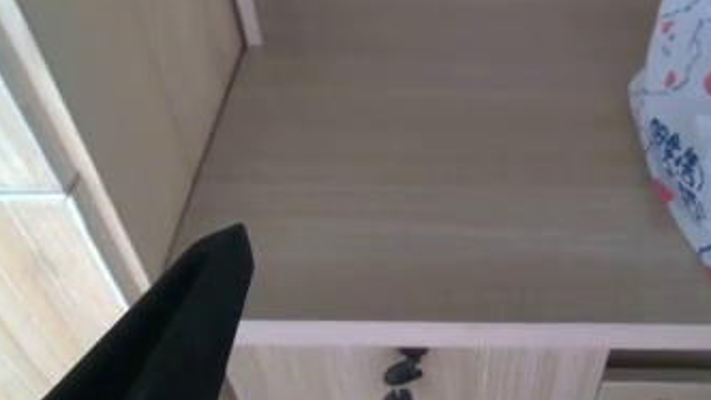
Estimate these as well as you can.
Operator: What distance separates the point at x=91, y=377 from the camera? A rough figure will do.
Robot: 9 cm
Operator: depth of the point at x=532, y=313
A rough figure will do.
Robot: 45 cm
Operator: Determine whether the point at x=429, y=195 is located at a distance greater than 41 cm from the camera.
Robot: yep
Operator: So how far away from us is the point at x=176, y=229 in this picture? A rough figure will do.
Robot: 53 cm
